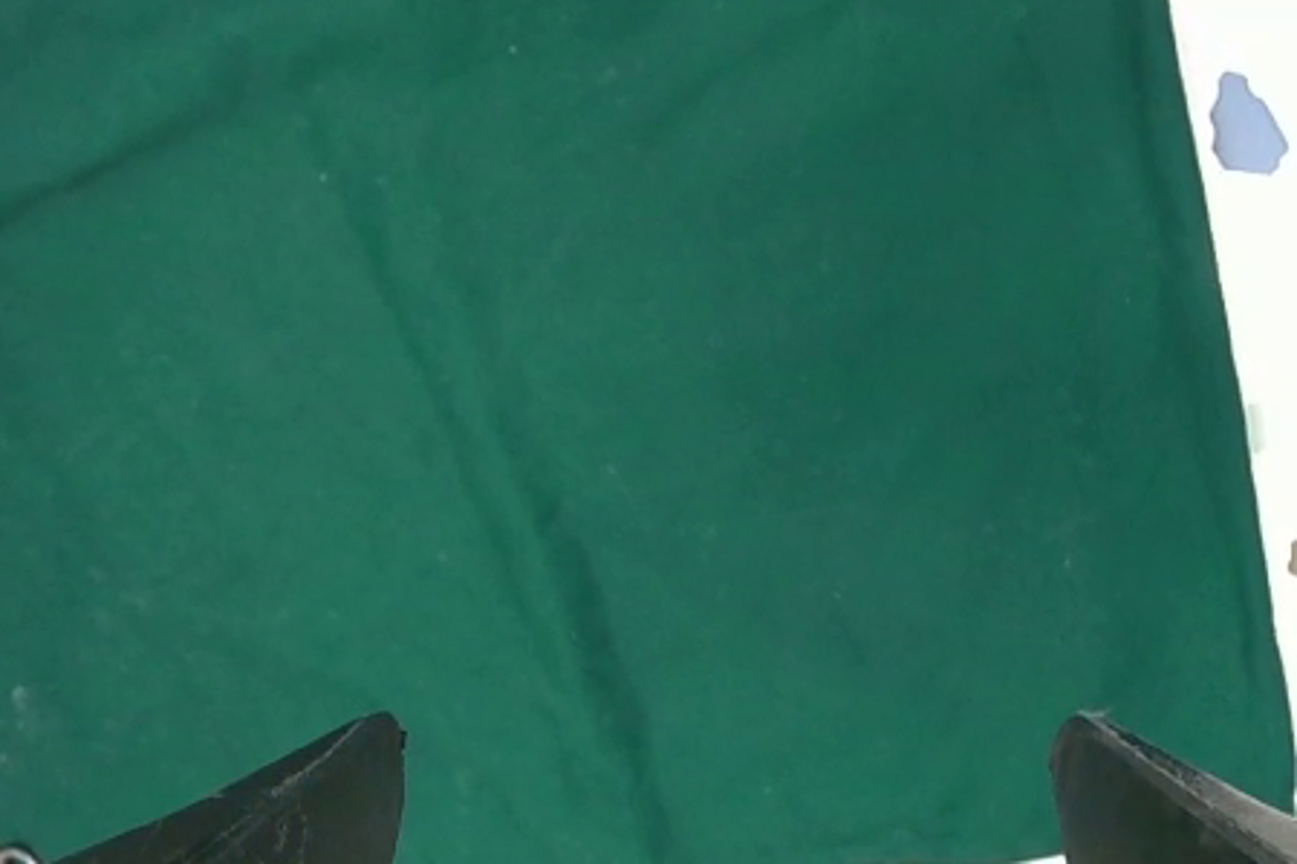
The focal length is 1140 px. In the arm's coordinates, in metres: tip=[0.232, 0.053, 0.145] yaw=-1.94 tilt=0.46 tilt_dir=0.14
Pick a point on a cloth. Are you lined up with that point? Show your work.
Cloth: pixel (619, 339)
Spot straight below the gripper: (866, 425)
Offset right in the image ≈ -0.060 m
Offset up in the image ≈ 0.016 m
Image right, in the arm's axes = (cos(yaw), sin(yaw)) = (cos(-1.94), sin(-1.94)) = (-0.361, -0.933)
Image up, in the arm's axes = (-sin(yaw), cos(yaw)) = (0.933, -0.361)
Move = offset right × image right + offset up × image up = -0.060 × (-0.361, -0.933) + 0.016 × (0.933, -0.361) = (0.037, 0.050) m
Goal = tip + move = (0.232, 0.053) + (0.037, 0.050) = (0.269, 0.103) m
Length of the move = √(0.037² + 0.050²) = 0.062 m
Lined up (within 0.02 m)? 0.062 ≥ 0.02, so no
